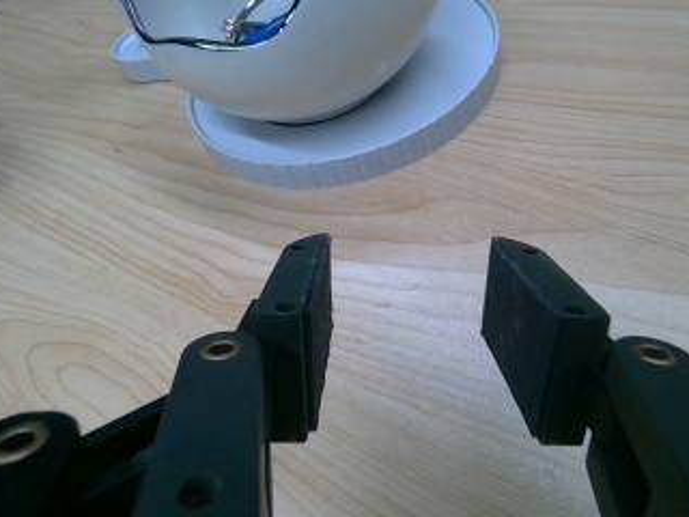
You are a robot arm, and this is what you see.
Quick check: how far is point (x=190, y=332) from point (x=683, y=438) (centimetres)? 16.8cm
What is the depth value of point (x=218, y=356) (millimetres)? 71mm
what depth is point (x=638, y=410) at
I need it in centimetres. 5.8cm
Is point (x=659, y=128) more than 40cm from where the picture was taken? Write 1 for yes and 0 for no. 0
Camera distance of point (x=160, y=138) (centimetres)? 27.0cm
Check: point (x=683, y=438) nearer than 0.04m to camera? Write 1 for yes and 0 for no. 0
